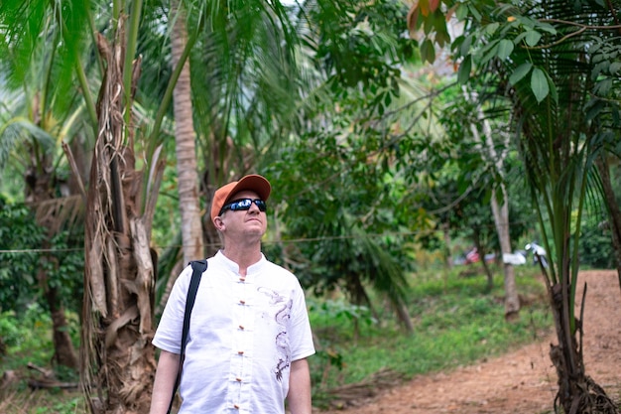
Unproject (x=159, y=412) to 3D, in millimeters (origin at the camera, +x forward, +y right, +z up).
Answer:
(2730, -539, -732)

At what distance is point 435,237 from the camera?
15688 mm

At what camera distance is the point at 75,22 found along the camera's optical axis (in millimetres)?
4465

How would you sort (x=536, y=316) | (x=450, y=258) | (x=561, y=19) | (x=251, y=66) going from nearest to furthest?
(x=561, y=19)
(x=251, y=66)
(x=536, y=316)
(x=450, y=258)

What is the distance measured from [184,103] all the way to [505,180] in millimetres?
3083

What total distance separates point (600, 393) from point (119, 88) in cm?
388

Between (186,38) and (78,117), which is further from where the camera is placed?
(78,117)

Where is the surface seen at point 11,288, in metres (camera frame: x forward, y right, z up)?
(9.82, -3.83, -1.04)

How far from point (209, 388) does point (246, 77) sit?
20.5ft

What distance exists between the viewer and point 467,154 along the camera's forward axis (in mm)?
7262

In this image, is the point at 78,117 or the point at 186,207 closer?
the point at 186,207

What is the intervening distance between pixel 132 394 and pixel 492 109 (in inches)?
128

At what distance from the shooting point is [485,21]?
4820mm

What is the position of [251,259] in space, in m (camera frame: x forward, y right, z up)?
(2.87, -0.22, -0.20)

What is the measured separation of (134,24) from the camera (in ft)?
15.7

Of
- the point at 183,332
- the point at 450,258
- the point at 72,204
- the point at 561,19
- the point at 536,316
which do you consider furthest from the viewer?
the point at 450,258

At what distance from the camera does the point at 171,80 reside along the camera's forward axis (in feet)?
17.3

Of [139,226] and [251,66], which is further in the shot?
[251,66]

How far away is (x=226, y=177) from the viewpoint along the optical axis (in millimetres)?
9727

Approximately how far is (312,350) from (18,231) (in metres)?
7.66

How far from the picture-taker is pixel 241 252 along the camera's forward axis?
2.86 meters

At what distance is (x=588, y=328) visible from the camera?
1037 centimetres

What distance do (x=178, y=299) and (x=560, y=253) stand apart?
3426mm
